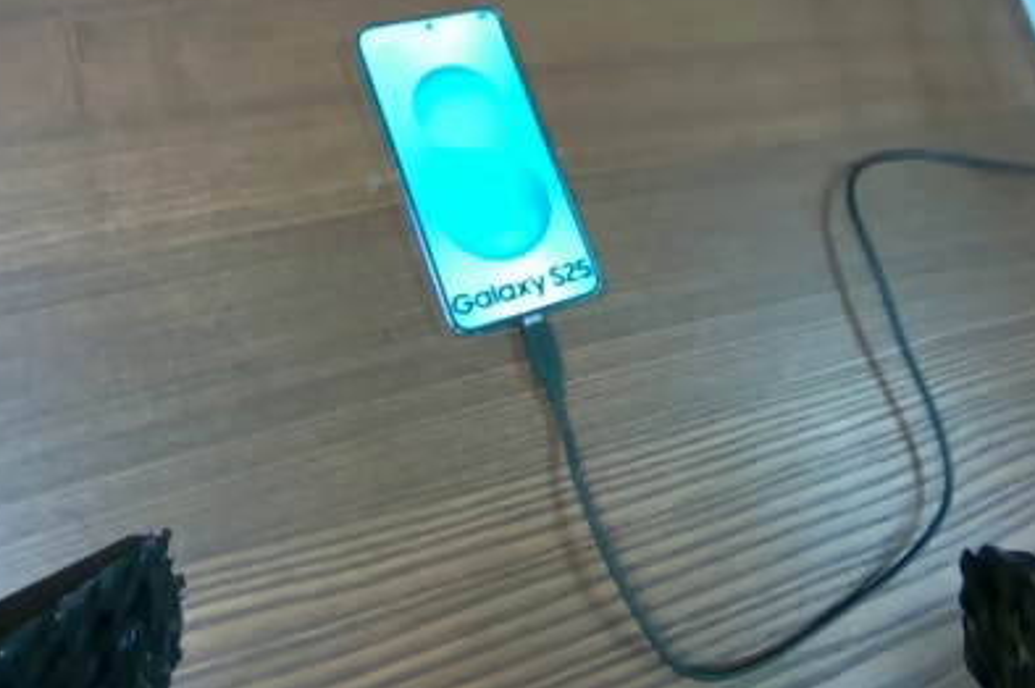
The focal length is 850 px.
Does the width of the phone exceed 20 cm? Yes or no?
No.
How far does the phone lie from the point of view of this shot?
36.5 cm.
How big is the phone along its longest side?
14.3 cm.
